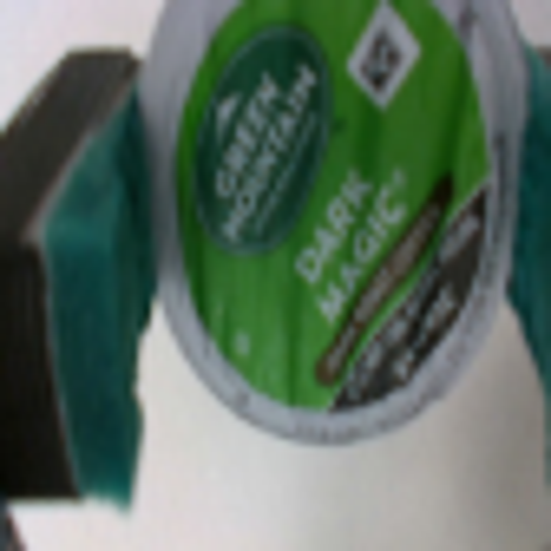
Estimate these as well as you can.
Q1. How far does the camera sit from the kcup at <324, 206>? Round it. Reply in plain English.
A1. The kcup at <324, 206> lies at roughly 10 cm from the camera.

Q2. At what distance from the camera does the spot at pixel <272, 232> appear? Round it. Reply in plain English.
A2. Relative to the camera, the spot at pixel <272, 232> sits at a depth of 11 cm.

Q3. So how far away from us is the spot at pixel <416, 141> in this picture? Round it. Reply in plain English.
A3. From where the picture was taken, the spot at pixel <416, 141> is about 9 cm away.

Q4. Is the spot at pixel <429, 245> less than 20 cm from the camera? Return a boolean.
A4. True

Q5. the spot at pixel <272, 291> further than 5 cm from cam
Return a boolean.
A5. True

